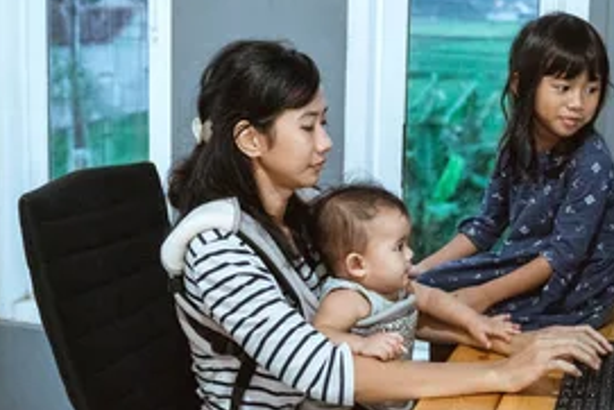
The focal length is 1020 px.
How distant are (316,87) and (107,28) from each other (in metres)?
1.38

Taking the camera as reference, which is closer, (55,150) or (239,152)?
(239,152)

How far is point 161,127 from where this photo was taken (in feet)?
9.14

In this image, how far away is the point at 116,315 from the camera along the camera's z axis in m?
1.64

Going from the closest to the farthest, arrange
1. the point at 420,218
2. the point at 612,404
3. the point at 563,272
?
the point at 612,404, the point at 563,272, the point at 420,218

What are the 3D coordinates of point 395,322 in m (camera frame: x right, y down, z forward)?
(0.15, 0.20, 1.79)

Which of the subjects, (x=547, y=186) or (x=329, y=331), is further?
(x=547, y=186)

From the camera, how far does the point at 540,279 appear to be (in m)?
2.04

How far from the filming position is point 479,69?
8.47 feet

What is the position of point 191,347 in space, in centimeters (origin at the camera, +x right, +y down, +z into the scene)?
(-19, 24, 172)

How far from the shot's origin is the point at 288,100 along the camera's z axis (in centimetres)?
162

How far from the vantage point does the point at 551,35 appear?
2006mm

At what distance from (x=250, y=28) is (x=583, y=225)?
1.03m

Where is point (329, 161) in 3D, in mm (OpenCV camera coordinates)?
(56, -108, 2555)

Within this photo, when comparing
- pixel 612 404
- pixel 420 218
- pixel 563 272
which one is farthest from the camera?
pixel 420 218

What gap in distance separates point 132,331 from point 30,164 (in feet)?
4.74

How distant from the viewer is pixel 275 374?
1.51m

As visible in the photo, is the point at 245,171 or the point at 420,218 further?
the point at 420,218

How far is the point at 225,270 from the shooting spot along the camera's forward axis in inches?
59.6

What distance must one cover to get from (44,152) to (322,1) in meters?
1.00

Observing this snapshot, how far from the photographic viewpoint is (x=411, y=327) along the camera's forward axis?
6.06 feet

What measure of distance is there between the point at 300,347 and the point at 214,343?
184 millimetres

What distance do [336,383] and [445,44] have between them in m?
1.33
